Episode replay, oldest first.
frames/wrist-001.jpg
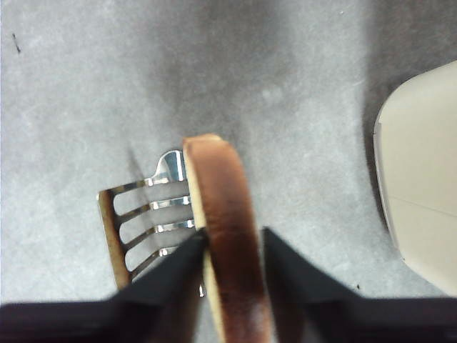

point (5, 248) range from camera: 26.6 cm
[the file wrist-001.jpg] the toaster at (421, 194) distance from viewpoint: 19.1 cm
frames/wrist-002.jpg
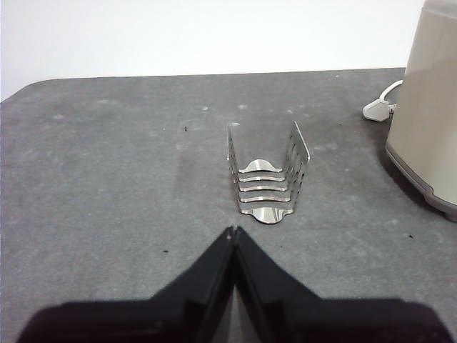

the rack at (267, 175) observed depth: 37.4 cm
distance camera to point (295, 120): 50.6 cm
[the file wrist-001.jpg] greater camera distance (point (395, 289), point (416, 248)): point (395, 289)
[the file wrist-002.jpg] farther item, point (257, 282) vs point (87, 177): point (87, 177)
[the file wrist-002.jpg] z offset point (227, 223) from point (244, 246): 19.8 cm
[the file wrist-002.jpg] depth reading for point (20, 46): 65.8 cm
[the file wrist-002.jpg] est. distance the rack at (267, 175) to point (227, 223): 9.2 cm
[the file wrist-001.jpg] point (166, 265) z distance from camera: 9.7 cm
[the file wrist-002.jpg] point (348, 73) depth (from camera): 69.7 cm
